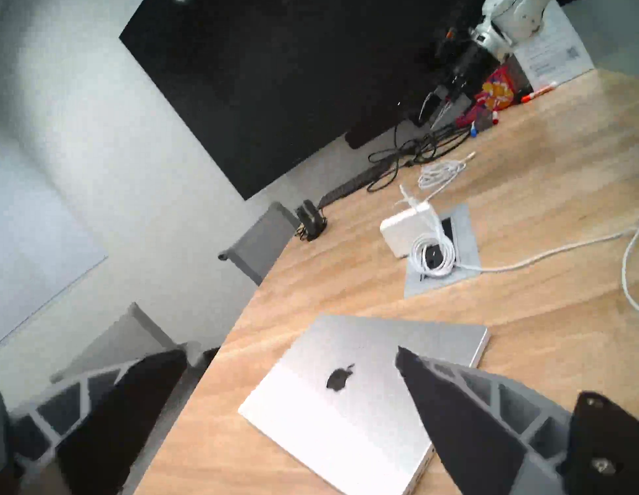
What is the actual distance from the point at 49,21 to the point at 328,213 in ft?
6.523

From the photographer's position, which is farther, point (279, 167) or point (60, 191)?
point (60, 191)

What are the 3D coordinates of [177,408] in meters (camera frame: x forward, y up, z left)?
(1.139, -0.634, 0.553)

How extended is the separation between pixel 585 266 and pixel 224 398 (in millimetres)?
583

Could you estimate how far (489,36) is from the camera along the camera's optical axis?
52.5 cm

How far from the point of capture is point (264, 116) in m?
1.289

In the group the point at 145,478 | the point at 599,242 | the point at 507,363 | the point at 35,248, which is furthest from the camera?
the point at 35,248

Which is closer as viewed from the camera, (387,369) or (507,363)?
(507,363)

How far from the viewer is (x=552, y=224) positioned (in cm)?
43.6

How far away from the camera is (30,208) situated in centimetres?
191.2

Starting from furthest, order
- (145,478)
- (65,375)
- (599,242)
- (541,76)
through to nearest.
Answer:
(65,375)
(541,76)
(145,478)
(599,242)

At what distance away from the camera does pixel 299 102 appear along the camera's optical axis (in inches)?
48.11

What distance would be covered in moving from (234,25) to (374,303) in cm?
117.4

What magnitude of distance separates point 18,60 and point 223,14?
1.727 meters

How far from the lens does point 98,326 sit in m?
2.001

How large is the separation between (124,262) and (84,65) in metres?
1.416

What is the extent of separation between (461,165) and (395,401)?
674 millimetres

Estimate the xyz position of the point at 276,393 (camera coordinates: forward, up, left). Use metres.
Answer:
(0.448, -0.215, 0.060)

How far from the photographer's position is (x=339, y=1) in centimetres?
100.5

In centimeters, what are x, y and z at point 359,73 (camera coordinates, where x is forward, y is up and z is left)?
(111.4, 60.9, -14.5)

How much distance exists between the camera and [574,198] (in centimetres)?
45.0

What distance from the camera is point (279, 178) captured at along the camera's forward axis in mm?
1571
